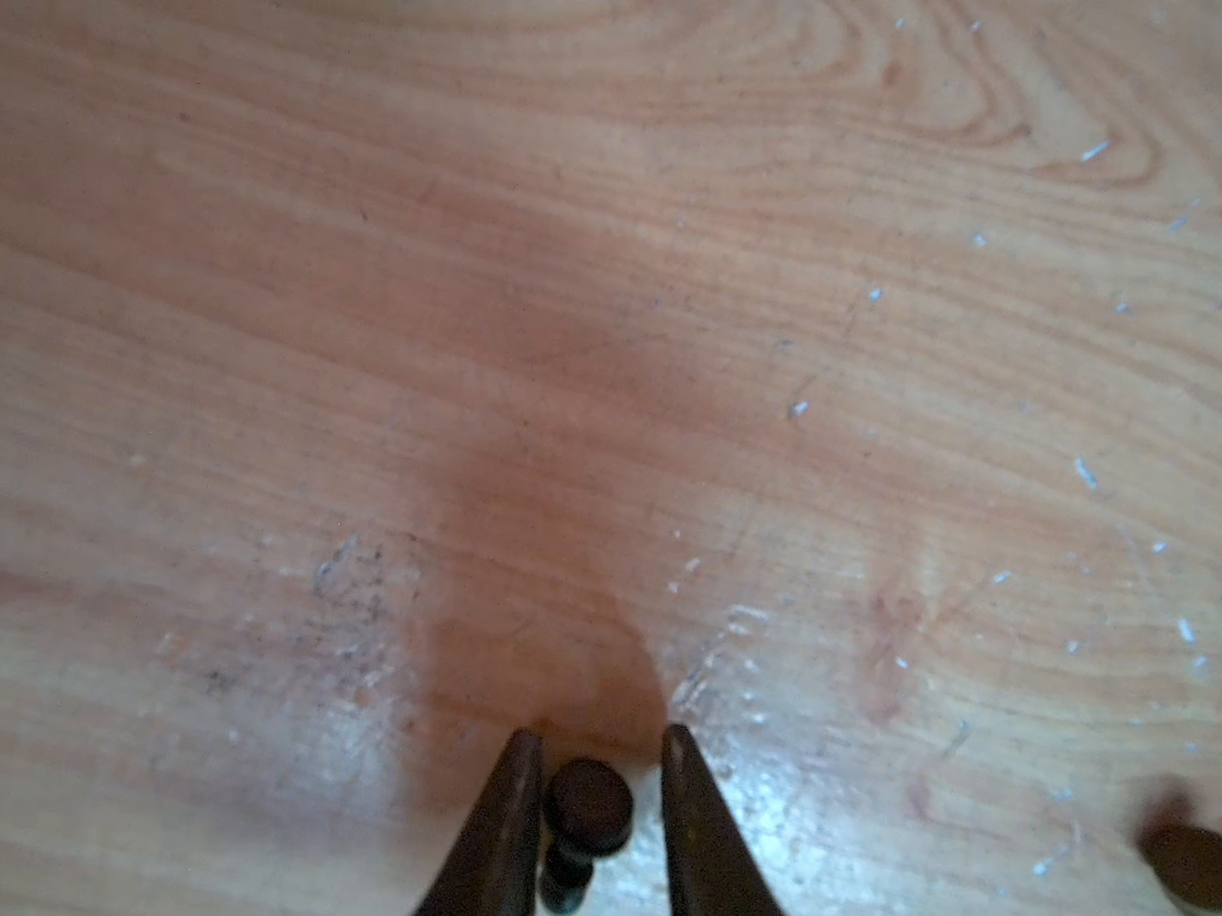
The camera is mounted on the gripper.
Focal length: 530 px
the small black pawn located at 590,799, width
Answer in mm. No need to be exact.
About 12 mm
